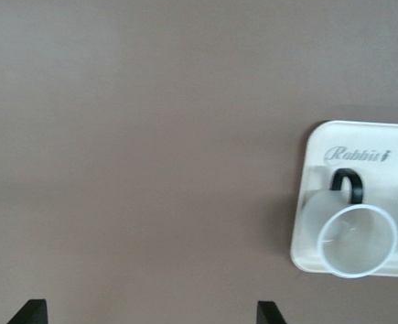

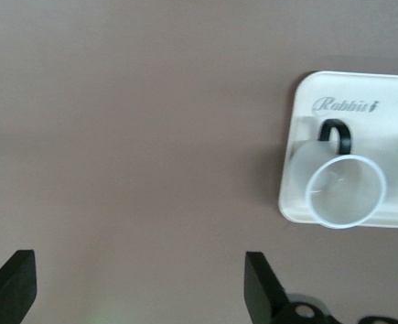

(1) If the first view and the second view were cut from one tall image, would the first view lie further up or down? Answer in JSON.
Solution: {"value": "up"}
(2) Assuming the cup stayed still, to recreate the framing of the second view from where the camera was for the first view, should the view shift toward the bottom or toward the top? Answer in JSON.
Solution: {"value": "toward the bottom"}
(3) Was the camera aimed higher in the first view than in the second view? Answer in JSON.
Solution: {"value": "yes"}
